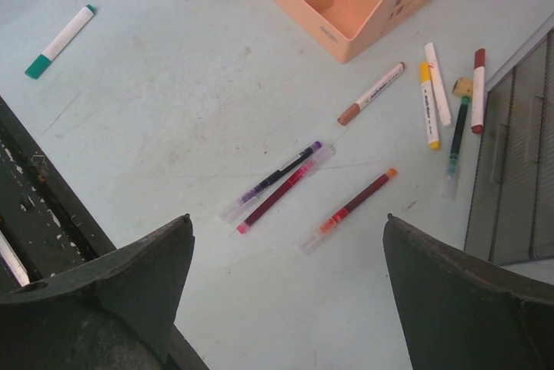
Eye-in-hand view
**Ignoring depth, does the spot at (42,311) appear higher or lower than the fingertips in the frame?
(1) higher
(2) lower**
(2) lower

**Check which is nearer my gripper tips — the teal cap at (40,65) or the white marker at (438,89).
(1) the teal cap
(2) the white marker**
(2) the white marker

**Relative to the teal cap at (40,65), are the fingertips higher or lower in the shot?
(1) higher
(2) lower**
(2) lower

